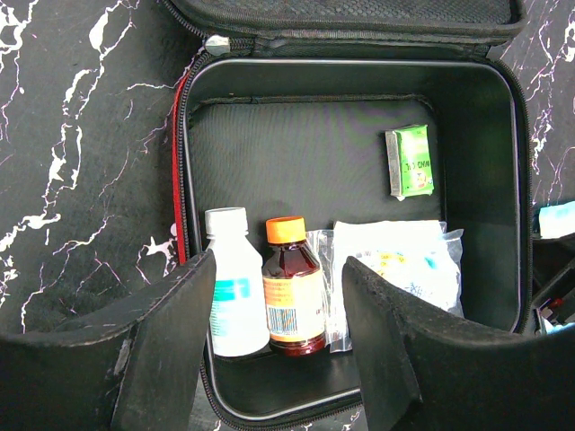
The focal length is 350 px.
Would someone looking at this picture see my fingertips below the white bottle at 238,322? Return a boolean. false
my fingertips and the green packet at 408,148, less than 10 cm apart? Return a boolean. false
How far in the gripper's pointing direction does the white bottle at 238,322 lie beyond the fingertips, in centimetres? ~1.7 cm
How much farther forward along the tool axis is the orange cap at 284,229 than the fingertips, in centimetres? ~7.5 cm
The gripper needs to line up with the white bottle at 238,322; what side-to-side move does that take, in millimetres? 27 mm to the left
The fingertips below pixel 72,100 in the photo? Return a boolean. true
